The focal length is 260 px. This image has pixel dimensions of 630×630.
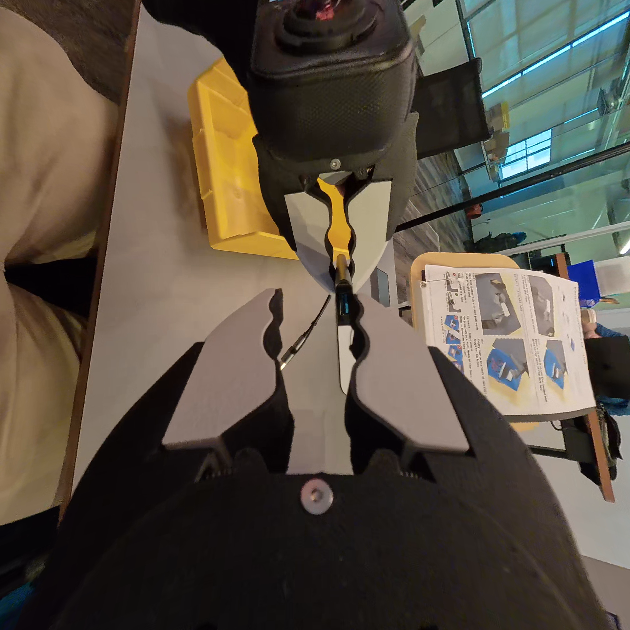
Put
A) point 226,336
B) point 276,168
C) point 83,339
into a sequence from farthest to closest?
point 83,339 → point 276,168 → point 226,336

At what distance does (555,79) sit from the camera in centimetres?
484.9

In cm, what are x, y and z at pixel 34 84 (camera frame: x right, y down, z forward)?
(-25.4, -20.9, 24.0)

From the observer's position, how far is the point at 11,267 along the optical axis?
28.9 cm

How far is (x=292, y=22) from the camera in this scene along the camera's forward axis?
63mm

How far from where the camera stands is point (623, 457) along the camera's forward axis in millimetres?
3099

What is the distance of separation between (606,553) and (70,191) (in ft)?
17.93

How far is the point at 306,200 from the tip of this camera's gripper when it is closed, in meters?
0.07

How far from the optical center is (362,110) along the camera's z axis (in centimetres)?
6.5

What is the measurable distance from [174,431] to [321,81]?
3.50 inches

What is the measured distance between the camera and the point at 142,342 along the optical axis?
28.4 cm

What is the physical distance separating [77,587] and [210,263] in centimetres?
35.5

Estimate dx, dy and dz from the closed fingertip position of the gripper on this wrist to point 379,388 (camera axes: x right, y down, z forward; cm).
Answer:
(1.8, 3.1, -6.8)

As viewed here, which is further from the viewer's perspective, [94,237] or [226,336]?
[94,237]

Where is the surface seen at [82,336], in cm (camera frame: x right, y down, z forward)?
(-25.7, 2.4, 29.3)

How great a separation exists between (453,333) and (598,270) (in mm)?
1481

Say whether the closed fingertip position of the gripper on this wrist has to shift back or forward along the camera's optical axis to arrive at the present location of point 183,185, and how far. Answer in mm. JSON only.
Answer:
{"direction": "forward", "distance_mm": 202}

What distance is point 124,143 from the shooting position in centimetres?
29.7

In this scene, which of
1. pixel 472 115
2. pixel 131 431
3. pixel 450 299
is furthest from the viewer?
pixel 472 115

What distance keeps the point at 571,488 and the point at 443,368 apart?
16.531 ft

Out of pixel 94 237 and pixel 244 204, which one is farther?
pixel 244 204

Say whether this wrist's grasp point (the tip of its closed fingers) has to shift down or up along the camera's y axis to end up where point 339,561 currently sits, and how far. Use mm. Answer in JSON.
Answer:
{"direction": "down", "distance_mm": 49}

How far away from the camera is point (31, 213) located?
0.823 ft

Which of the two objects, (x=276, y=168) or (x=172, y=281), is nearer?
(x=276, y=168)

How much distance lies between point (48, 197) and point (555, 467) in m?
5.11

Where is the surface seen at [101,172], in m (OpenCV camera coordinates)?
(-0.238, -0.159, 0.294)

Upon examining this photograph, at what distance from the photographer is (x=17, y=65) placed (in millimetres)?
230
